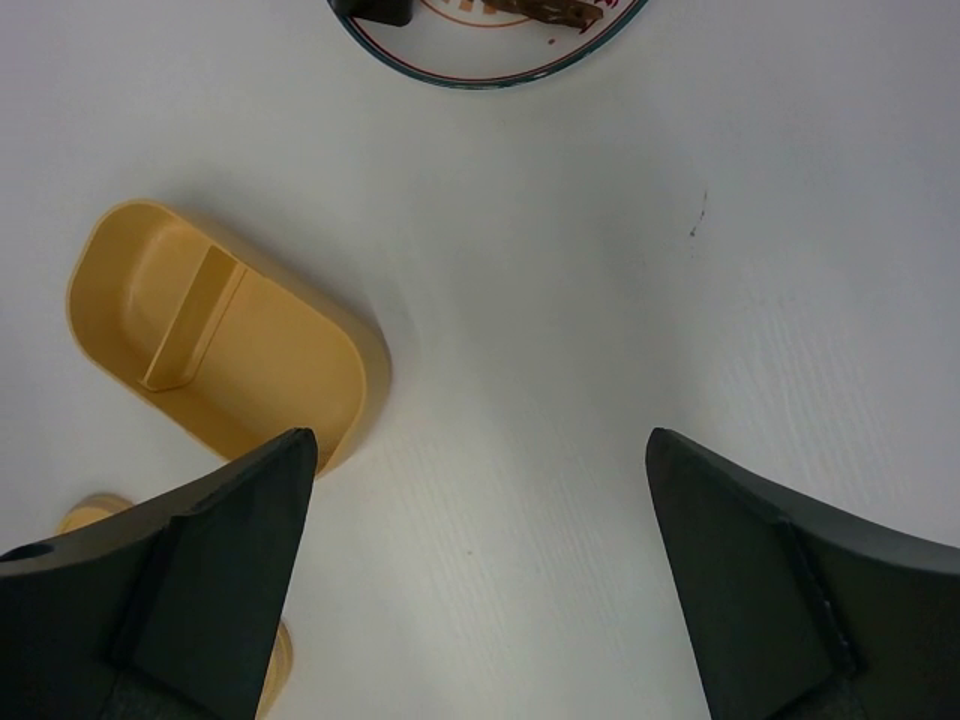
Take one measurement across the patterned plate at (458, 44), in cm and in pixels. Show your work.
Physical size ≈ 12.5 cm
Opposite edges: (360, 44), (603, 44)
Size in the image = 603 − 360 = 243 px
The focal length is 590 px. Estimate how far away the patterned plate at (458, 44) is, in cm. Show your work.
Distance from the camera = focal length × physical size ÷ size in the image = 590 × 12.5 ÷ 243 = 30.3 cm
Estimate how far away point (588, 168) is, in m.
0.309
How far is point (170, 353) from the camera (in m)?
0.344
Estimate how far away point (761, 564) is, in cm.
9.0
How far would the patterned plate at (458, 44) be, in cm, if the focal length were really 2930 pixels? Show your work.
Distance from the camera = focal length × physical size ÷ size in the image = 2930 × 12.5 ÷ 243 = 150.7 cm
